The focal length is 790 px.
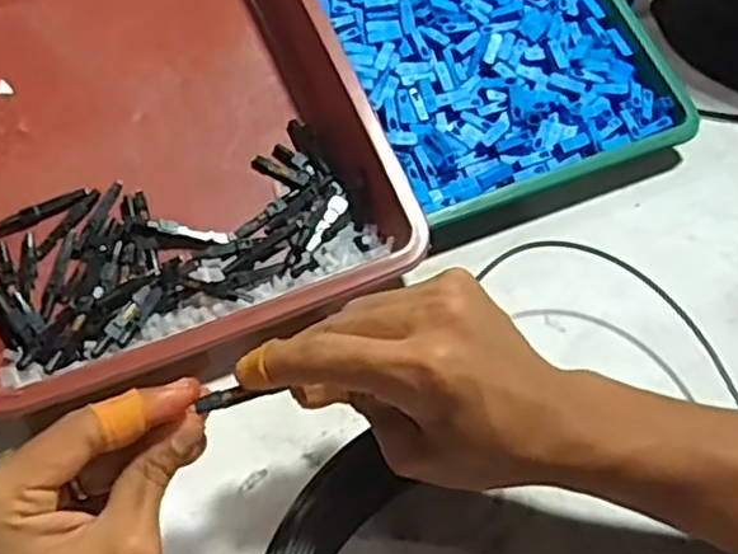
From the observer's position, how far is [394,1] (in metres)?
0.563

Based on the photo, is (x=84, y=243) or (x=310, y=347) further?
(x=84, y=243)

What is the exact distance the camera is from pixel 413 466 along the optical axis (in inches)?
12.76

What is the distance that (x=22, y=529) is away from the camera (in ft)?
0.890

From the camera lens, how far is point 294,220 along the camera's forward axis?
0.496 meters

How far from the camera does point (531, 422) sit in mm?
318

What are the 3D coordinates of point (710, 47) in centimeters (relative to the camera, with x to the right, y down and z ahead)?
(26.5, -18.2, 61.7)

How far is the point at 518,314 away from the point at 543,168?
0.106 metres

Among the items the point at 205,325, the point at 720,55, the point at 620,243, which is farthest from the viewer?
the point at 720,55

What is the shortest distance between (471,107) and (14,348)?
1.085 ft

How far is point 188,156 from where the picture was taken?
508 millimetres

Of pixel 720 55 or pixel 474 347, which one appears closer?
pixel 474 347

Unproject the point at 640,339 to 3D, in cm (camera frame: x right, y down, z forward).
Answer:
(15.5, 3.3, 46.7)

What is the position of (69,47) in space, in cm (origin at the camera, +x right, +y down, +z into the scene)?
(-20.5, -15.8, 51.6)

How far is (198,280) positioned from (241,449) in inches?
4.16

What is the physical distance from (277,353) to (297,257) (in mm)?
175

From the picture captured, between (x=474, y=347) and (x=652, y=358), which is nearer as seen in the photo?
(x=474, y=347)

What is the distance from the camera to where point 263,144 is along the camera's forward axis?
0.519 m

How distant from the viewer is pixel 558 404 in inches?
12.96

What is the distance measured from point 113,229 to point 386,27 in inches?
9.45

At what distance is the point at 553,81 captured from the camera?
56.1 centimetres

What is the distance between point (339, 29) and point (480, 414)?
346 millimetres

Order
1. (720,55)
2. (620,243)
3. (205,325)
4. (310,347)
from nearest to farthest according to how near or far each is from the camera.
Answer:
(310,347) < (205,325) < (620,243) < (720,55)
